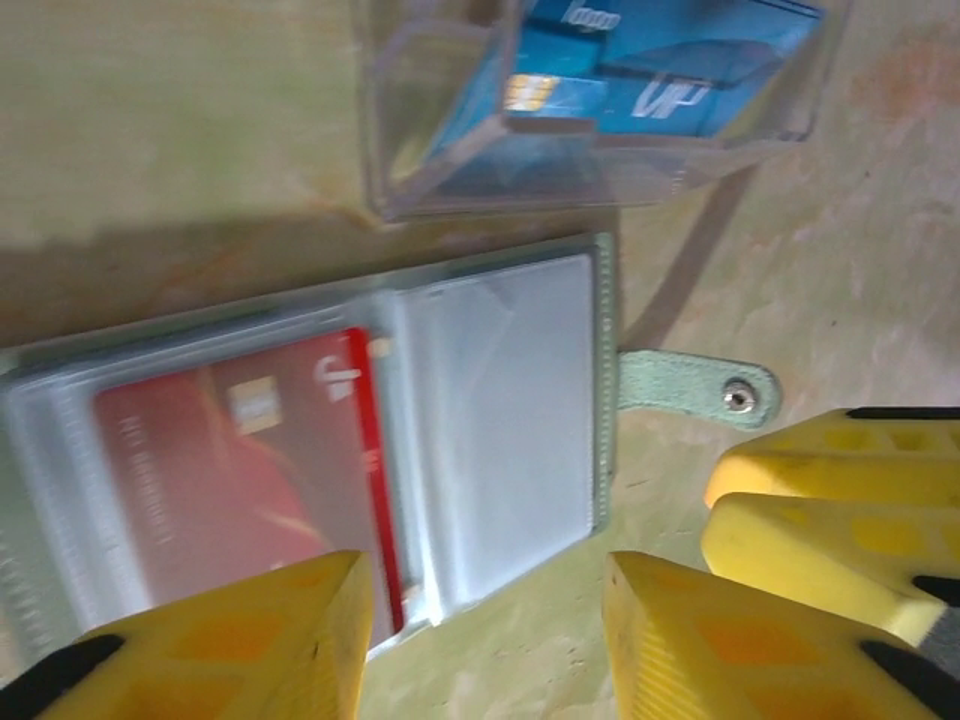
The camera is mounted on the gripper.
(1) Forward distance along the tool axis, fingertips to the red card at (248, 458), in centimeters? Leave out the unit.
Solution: 2.5
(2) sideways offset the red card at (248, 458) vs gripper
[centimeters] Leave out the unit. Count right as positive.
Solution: -4.9
